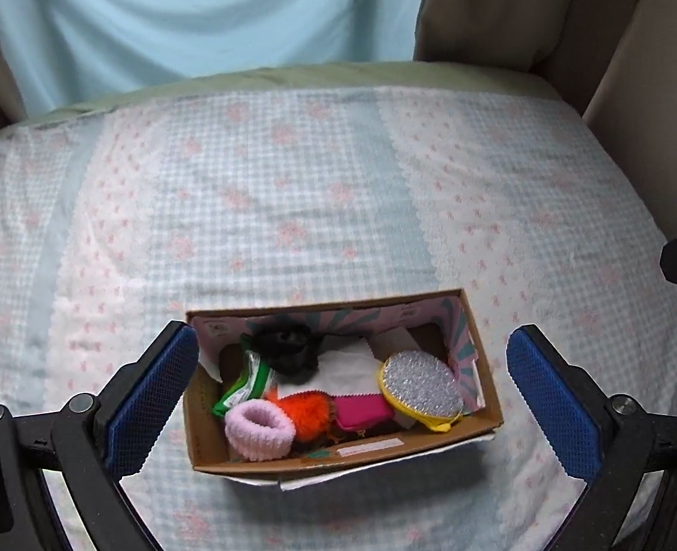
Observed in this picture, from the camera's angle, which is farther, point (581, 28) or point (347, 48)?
point (347, 48)

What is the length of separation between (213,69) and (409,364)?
35.03 inches

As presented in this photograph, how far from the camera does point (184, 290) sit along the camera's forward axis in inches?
19.18

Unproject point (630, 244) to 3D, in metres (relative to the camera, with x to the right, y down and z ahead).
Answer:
(0.569, -0.039, 0.552)

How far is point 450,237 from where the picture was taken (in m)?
0.55

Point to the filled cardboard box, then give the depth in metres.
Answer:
(354,453), 0.339 metres

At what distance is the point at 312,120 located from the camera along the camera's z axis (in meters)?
0.65

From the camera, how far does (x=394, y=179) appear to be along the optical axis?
23.28 inches

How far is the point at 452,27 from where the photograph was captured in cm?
67.9

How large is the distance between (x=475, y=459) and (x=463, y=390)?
0.10 m

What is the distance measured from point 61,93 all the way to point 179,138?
63.7cm

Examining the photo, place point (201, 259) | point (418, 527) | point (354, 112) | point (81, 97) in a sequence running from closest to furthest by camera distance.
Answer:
point (418, 527) < point (201, 259) < point (354, 112) < point (81, 97)

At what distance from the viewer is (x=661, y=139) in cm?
58.9

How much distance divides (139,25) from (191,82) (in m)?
0.27

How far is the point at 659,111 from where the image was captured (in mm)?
568

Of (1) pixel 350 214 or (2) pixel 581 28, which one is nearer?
(1) pixel 350 214

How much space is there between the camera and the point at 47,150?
0.59 metres

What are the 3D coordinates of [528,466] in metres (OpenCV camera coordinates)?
(0.239, 0.257, 0.385)
